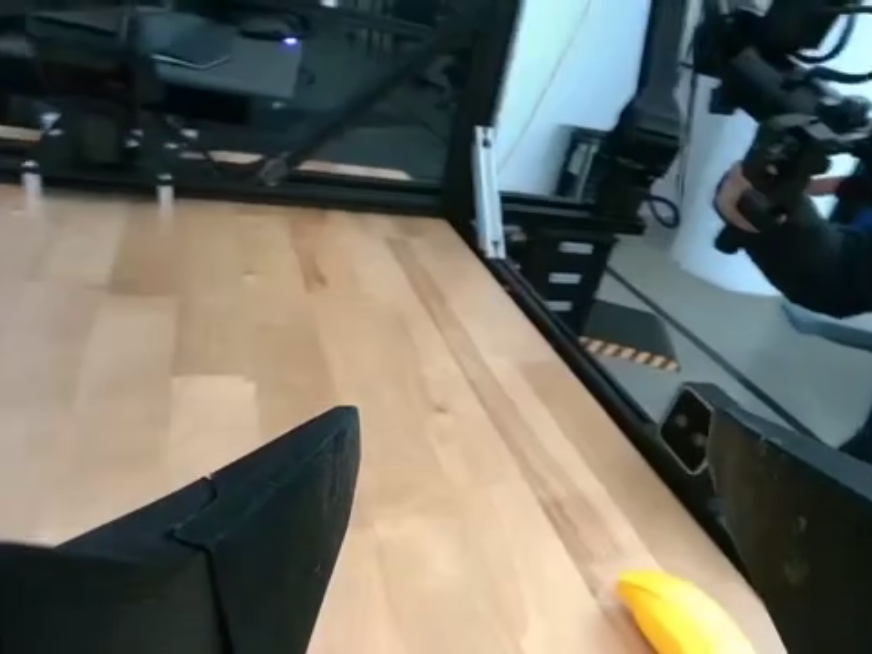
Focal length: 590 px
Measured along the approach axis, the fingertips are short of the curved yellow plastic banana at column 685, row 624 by 4 in.
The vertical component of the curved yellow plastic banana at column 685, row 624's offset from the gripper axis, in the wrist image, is 6 in down.
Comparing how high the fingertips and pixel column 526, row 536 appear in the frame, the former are higher.
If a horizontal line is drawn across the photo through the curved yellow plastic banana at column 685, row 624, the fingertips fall above it.
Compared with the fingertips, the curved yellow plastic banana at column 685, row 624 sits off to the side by 3 in right.
